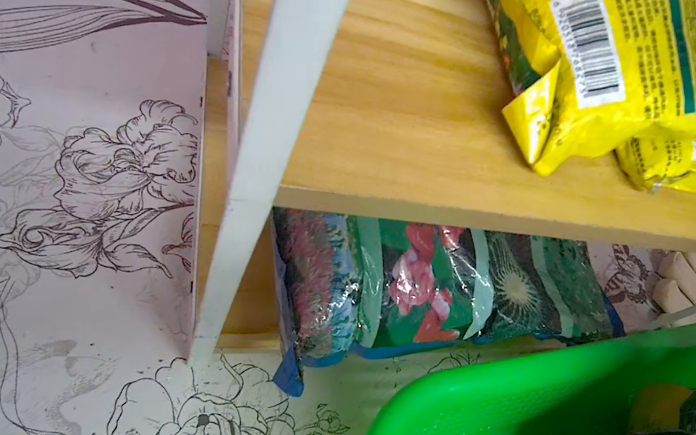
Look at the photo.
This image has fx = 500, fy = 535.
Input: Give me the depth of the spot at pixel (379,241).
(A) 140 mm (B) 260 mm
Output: B
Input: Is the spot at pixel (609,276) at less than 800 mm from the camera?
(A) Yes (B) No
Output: A
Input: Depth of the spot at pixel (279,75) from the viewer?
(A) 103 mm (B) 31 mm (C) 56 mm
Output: A
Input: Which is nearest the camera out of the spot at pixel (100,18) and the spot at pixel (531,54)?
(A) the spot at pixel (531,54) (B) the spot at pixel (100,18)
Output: A
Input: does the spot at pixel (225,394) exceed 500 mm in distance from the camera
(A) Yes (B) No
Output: B
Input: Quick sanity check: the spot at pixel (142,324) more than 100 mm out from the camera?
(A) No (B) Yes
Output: B
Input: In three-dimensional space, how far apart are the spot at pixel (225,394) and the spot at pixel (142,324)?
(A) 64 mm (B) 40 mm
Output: A
